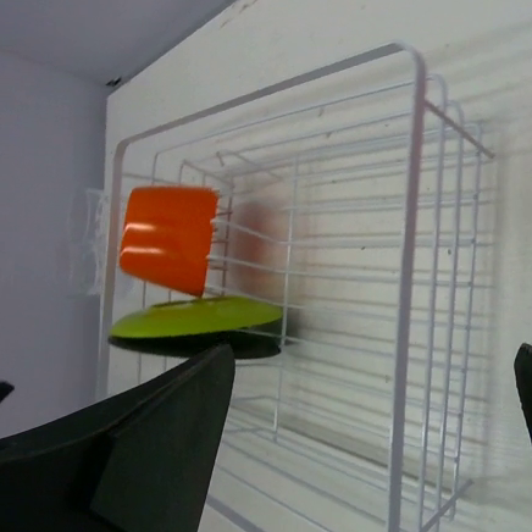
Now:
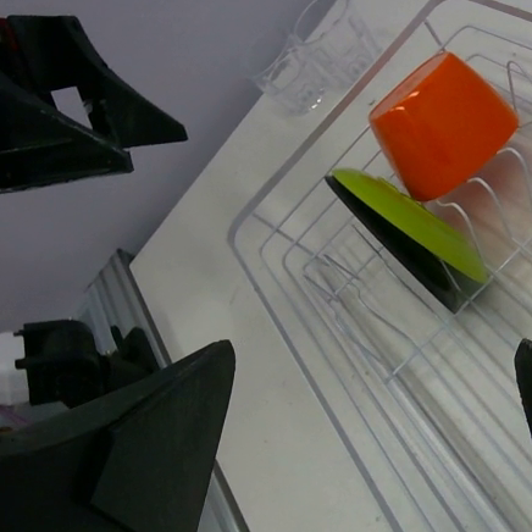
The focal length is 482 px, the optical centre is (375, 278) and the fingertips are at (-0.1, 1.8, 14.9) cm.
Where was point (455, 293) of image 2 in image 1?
[271, 340]
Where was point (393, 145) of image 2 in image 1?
[153, 275]
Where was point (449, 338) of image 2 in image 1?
[297, 373]
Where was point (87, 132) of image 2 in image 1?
out of view
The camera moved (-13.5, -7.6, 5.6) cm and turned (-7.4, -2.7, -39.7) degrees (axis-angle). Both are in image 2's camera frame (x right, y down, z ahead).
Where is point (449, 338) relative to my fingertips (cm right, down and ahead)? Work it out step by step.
Match in image 1: (297, 373)
Lens distortion: small
Without the rotation = (297, 373) rotated by (7.4, 2.7, 39.7) degrees = (298, 251)
Disparity in x = 298 − 449 = -151 px
Pixels from centre = 298 − 375 = -77 px
Depth = (focal length × move right − pixels from centre × move ahead) ÷ disparity = (482 × (-13.5) − (-77) × 5.6) ÷ (-151) = (-6507 − (-431.2)) ÷ (-151) = -6075.8 ÷ (-151) = 40.2 cm
Right of the camera = (x − centre x) × depth ÷ focal length = (449 − 375) × 40.2 ÷ 482 = 6.2 cm
Down from the camera = (y − centre y) × depth ÷ focal length = (338 − 278) × 40.2 ÷ 482 = 5.0 cm
From the fingertips = (right, down, depth) − fingertips = (6.2, 5.0, 40.2) − (-0.1, 1.8, 14.9) = (6.3, 3.2, 25.3) cm
Is that point where the fingertips would close? no
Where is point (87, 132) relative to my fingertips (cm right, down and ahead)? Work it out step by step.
Match in image 1: out of view, so can't triangulate
Depth ≈ 28.7 cm
Right of the camera ≈ -17.4 cm
Down from the camera ≈ -8.8 cm
From the fingertips = (right, down, depth) − fingertips = (-17.4, -8.8, 28.7) − (-0.1, 1.8, 14.9) = (-17.3, -10.6, 13.8) cm
Is that point where the fingertips would close? no
